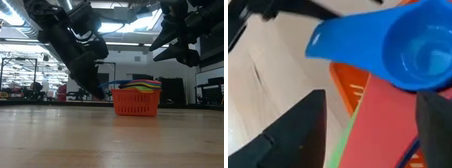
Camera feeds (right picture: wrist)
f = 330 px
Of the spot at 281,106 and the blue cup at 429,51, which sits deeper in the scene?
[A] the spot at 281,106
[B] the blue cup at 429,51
[A] the spot at 281,106
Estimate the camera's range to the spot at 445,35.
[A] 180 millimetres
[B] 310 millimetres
[A] 180 millimetres
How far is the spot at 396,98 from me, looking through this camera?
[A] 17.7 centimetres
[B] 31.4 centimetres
[A] 17.7 centimetres
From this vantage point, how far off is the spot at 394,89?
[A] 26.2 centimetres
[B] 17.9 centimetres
[B] 17.9 centimetres
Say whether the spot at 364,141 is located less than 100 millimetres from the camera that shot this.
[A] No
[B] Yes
[A] No
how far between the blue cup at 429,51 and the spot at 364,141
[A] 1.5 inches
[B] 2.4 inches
[B] 2.4 inches
